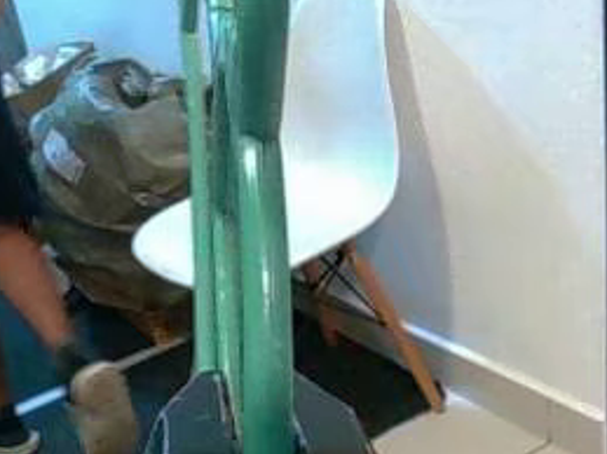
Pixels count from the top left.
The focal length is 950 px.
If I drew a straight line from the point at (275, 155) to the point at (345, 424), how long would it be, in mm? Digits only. 26
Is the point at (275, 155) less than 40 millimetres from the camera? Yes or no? no
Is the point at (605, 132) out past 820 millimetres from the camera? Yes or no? yes
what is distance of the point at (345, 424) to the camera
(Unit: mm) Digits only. 87
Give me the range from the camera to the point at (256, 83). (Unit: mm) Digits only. 88
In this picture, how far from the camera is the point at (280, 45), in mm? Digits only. 87
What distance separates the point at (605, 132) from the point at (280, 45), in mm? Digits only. 1337
